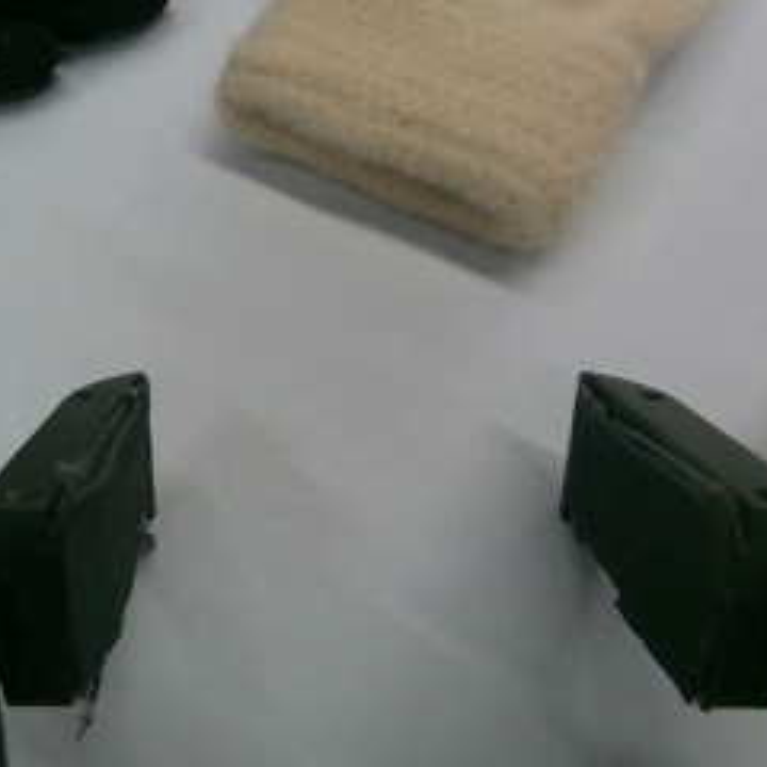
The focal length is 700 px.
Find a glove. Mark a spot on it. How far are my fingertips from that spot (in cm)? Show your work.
Where the fingertips would meet: at (356, 436), depth: about 11.2 cm
Glove: at (452, 103), depth: about 12.4 cm
Forward = object depth - fingertip depth = 12.4 - 11.2 = 1.2 cm
Right of the fingertips: about 1.8 cm
Down from the fingertips: about -5.9 cm
Total distance = sqrt(forward^2 + right^2 + down^2) = sqrt(1.2^2 + 1.8^2 + (-5.9)^2) = 6.3 cm
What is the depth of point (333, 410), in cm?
11.5
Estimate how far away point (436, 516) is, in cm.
10.6
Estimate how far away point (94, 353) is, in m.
0.121
